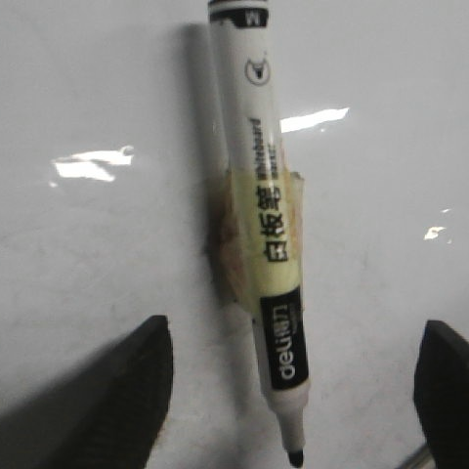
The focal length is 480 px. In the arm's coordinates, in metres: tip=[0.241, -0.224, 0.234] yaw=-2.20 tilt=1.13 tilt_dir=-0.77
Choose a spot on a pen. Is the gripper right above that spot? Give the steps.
Pen: pixel (264, 199)
Spot straight below the gripper: (262, 399)
Offset right in the image ≈ -0.015 m
Offset up in the image ≈ 0.032 m
Image right, in the arm's axes = (cos(yaw), sin(yaw)) = (cos(-2.20), sin(-2.20)) = (-0.589, -0.808)
Image up, in the arm's axes = (-sin(yaw), cos(yaw)) = (0.808, -0.589)
Move = offset right * image right + offset up * image up = -0.015 * (-0.589, -0.808) + 0.032 * (0.808, -0.589) = (0.035, -0.007) m
Goal = tip + move = (0.241, -0.224) + (0.035, -0.007) = (0.276, -0.231) m
Distance to move = sqrt(0.035^2 + (-0.007)^2) = 0.036 m
Lined up (within 0.02 m)? 0.036 >= 0.02, so no
